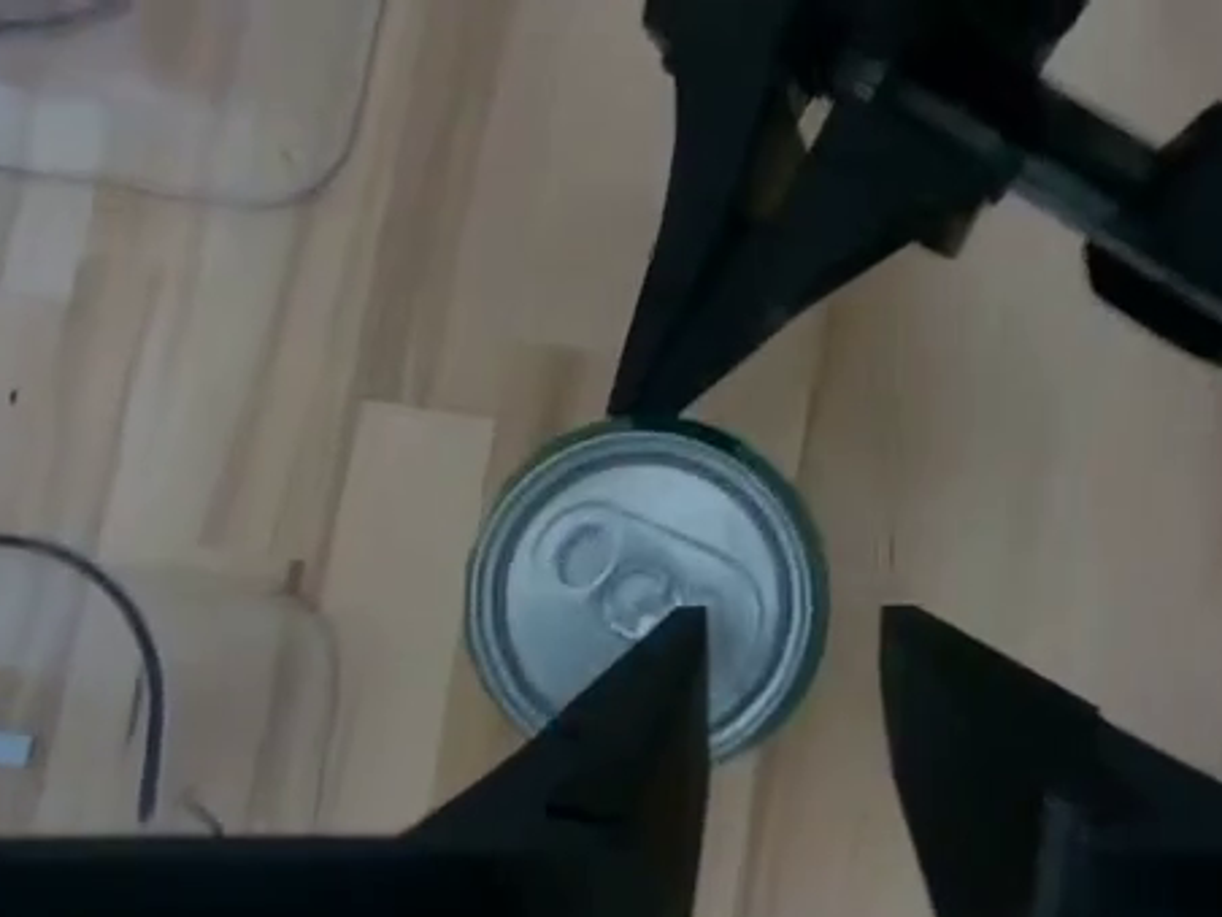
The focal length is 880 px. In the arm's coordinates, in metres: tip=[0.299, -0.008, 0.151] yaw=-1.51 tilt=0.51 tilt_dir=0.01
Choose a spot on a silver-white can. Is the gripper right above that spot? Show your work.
Silver-white can: pixel (647, 523)
Where the gripper would land: (762, 646)
Error right in the image ≈ -0.019 m
Error up in the image ≈ 0.020 m
Image right, in the arm's axes = (cos(yaw), sin(yaw)) = (cos(-1.51), sin(-1.51)) = (0.061, -0.998)
Image up, in the arm's axes = (-sin(yaw), cos(yaw)) = (0.998, 0.061)
Move = error right · image right + error up · image up = -0.019 · (0.061, -0.998) + 0.020 · (0.998, 0.061) = (0.019, 0.020) m
New position = tip + move = (0.299, -0.008) + (0.019, 0.020) = (0.318, 0.012) m
Length of the move = √(0.019² + 0.020²) = 0.028 m
Lined up (within 0.02 m)? 0.028 ≥ 0.02, so no
